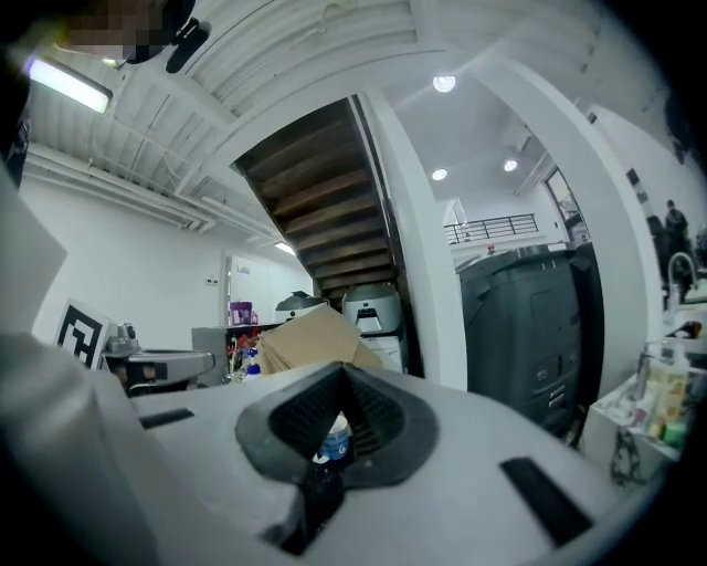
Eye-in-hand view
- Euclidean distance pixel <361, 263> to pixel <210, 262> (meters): 2.3
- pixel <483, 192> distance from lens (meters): 4.5
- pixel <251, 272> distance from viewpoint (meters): 2.8
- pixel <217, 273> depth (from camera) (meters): 2.2
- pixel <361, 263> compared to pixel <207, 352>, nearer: pixel <207, 352>
